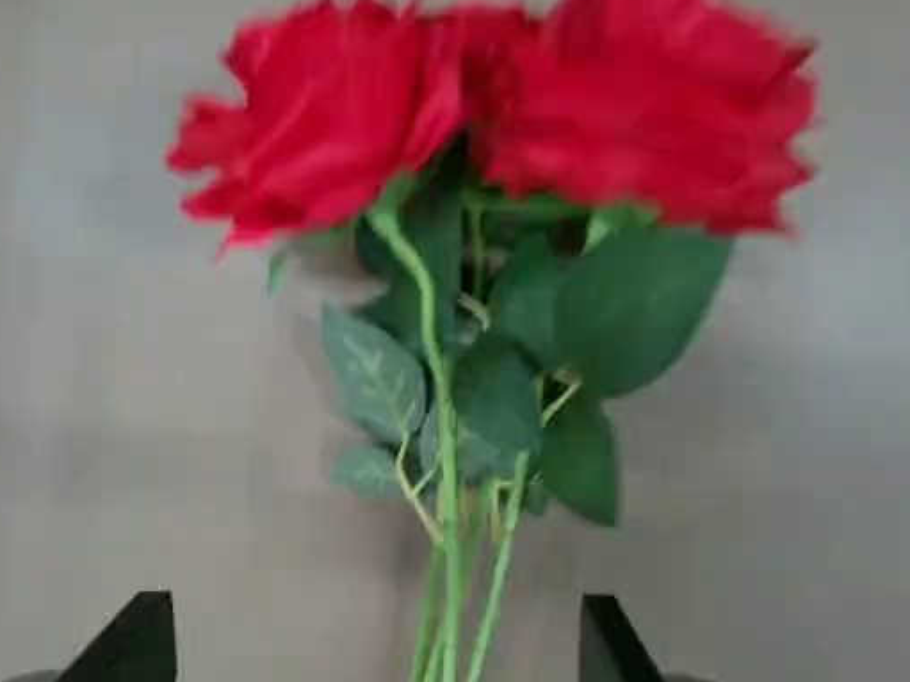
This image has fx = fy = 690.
[request] Tell me whether the flowers at x=469, y=121 sits left of the fingers.
[reply] No.
[request] What's the distance to the flowers at x=469, y=121 from the camera position? A rough figure will do. Don't use digits.
[reply] Nineteen centimetres.
